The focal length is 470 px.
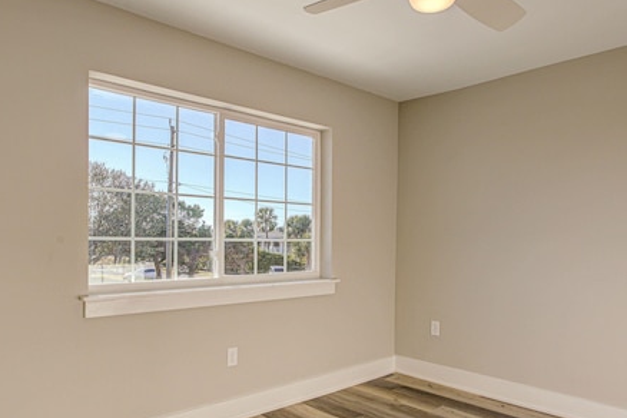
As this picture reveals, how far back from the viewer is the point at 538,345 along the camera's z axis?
3.32 metres

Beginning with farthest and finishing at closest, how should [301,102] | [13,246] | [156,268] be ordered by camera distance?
[301,102] > [156,268] > [13,246]

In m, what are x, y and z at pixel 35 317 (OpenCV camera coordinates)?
(-1.35, 0.53, 2.23)

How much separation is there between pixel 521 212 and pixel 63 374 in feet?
10.3

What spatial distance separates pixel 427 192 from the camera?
160 inches

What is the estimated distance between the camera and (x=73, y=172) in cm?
241

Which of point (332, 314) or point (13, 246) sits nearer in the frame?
point (13, 246)

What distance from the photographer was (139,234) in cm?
270

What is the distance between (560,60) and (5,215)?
3.47 metres

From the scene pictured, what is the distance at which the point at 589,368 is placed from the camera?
10.1ft

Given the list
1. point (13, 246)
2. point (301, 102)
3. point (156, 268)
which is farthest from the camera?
point (301, 102)

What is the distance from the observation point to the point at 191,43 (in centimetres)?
291

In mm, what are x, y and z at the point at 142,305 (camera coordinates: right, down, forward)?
(-948, 538, 2564)

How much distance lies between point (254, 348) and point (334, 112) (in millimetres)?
1892

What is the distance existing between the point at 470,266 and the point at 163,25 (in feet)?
9.06

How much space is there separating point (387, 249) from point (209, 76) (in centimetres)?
212

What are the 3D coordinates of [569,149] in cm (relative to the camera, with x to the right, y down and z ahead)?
(174, -40, 328)

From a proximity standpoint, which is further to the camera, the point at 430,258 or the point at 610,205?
the point at 430,258

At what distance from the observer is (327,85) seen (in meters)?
3.72

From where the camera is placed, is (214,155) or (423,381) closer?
(214,155)

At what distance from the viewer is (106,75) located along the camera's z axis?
2.56m

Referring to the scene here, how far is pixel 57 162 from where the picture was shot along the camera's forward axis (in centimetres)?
236

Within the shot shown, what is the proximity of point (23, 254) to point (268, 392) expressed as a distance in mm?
1771
